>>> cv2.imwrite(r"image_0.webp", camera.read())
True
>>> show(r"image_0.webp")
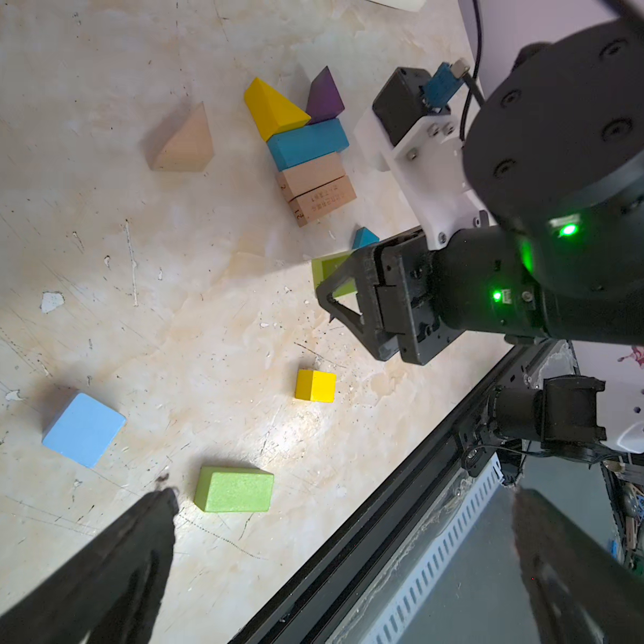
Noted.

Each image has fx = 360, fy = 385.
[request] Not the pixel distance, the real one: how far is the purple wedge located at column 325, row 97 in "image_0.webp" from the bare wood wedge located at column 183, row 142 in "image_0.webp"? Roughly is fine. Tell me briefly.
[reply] Around 16 centimeters, point to point.
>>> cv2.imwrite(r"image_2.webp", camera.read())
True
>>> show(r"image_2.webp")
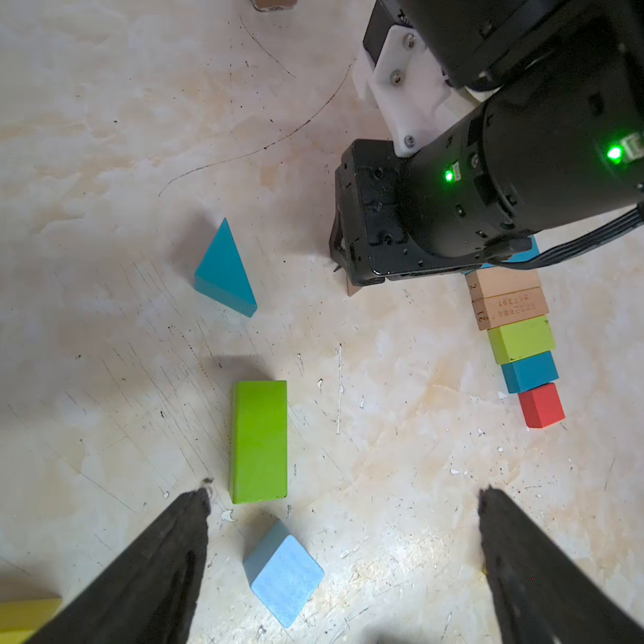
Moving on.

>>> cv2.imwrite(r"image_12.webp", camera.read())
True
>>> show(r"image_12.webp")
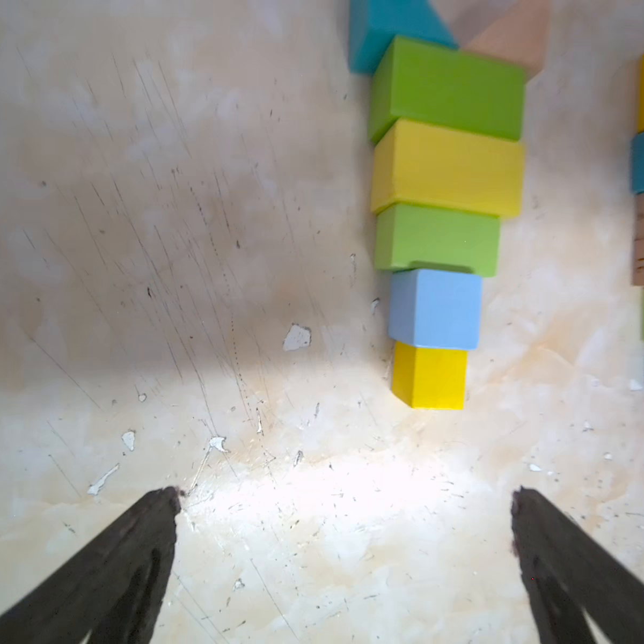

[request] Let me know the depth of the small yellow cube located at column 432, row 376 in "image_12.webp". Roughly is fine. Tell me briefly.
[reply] 15 centimeters or so.
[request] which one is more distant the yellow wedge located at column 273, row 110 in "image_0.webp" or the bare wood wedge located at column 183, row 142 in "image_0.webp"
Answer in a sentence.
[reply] The yellow wedge is further away.
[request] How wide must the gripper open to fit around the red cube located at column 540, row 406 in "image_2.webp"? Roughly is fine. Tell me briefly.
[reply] Close to 3 centimeters.
